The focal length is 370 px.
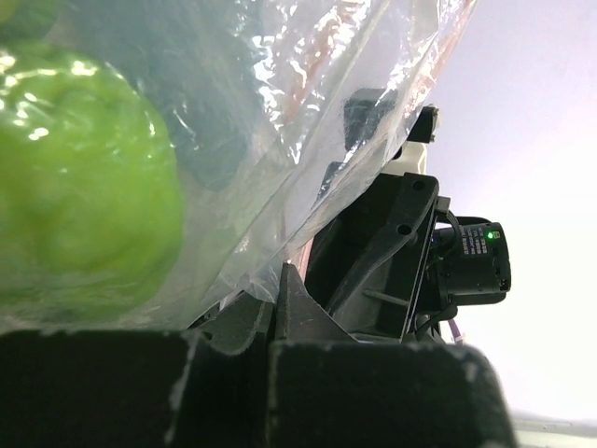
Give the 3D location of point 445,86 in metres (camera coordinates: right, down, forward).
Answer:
(0.292, -0.276, 0.713)

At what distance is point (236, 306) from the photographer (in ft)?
0.314

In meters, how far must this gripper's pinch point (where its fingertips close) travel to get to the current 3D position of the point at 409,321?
0.113

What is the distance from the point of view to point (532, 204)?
0.714 m

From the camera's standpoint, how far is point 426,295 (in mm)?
309

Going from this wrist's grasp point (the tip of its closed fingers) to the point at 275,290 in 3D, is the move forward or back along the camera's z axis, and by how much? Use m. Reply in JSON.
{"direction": "back", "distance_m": 0.039}

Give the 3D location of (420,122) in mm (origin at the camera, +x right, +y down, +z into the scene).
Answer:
(83, -70, 245)

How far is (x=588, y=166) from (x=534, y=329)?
0.338 metres

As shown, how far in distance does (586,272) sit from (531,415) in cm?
32.1

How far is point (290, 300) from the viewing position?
100 mm

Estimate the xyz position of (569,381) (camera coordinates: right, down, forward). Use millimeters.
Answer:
(560, 318, 742)

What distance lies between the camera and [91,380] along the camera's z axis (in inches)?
1.20

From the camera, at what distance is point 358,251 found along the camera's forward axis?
227 millimetres

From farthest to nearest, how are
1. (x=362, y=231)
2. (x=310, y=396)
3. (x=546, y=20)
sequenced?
(x=546, y=20) > (x=362, y=231) > (x=310, y=396)

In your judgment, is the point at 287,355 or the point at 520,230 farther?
the point at 520,230

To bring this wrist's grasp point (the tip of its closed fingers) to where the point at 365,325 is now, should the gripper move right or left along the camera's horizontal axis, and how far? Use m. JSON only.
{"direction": "right", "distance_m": 0.042}

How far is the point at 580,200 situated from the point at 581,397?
405mm

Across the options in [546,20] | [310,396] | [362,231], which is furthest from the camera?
[546,20]

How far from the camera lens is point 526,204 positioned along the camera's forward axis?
2.346 feet

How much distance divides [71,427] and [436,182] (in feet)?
0.713

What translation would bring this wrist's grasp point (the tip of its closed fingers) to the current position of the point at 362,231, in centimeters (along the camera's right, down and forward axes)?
(4.7, -1.4, 8.1)

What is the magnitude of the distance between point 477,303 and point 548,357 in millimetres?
598

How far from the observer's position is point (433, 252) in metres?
0.287

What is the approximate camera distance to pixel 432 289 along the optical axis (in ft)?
0.997

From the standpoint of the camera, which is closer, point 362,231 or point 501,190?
point 362,231

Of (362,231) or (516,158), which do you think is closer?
(362,231)

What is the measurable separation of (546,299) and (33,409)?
34.78 inches
